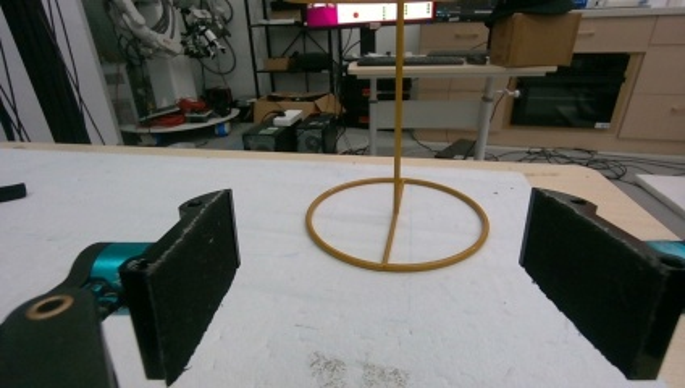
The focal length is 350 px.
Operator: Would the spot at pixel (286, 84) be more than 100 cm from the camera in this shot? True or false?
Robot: true
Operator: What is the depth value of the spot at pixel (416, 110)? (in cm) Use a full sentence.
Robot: Relative to the camera, the spot at pixel (416, 110) sits at a depth of 184.6 cm.
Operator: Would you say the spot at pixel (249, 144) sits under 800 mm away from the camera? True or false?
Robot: false
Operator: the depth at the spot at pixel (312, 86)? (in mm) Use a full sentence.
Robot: In camera coordinates, the spot at pixel (312, 86) has a depth of 3146 mm.
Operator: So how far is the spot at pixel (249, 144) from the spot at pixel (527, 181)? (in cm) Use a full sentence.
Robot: The real-world distance between the spot at pixel (249, 144) and the spot at pixel (527, 181) is approximately 140.5 cm.
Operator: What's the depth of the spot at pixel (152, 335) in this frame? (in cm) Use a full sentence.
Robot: The distance from the camera to the spot at pixel (152, 335) is 6.1 cm.
